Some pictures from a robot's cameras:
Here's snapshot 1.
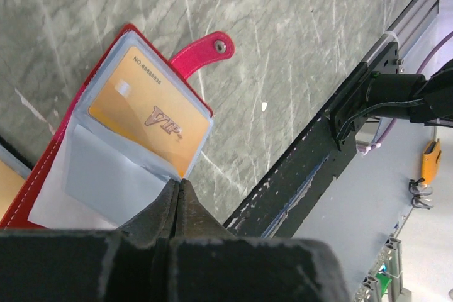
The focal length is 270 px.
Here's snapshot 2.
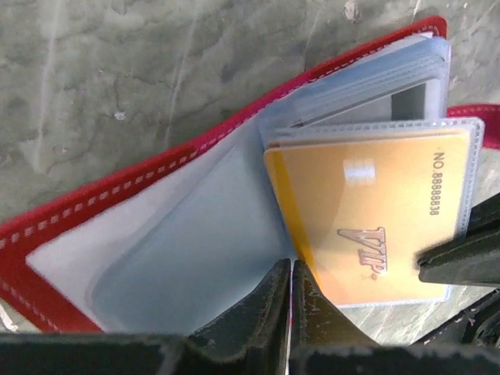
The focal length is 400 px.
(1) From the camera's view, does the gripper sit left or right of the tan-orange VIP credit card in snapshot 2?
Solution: left
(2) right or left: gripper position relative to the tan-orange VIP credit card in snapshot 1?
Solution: right
